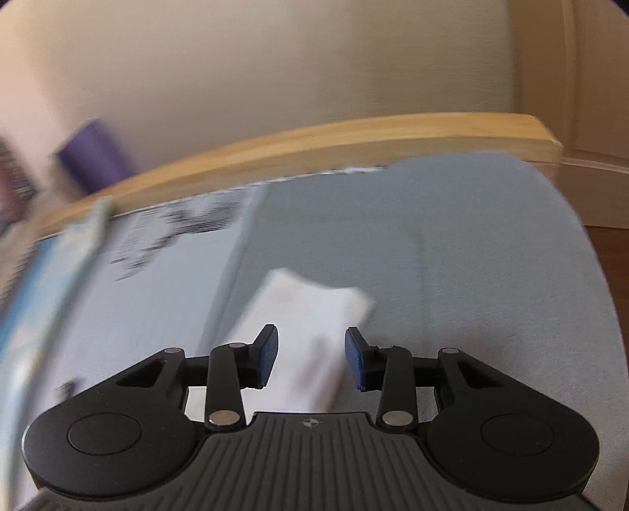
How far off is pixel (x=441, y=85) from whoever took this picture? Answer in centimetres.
53
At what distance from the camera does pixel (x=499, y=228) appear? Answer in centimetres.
23
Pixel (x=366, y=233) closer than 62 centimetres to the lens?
Yes.
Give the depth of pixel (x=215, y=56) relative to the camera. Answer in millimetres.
589
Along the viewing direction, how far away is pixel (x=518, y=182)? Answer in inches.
10
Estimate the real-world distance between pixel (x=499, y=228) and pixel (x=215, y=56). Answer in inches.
29
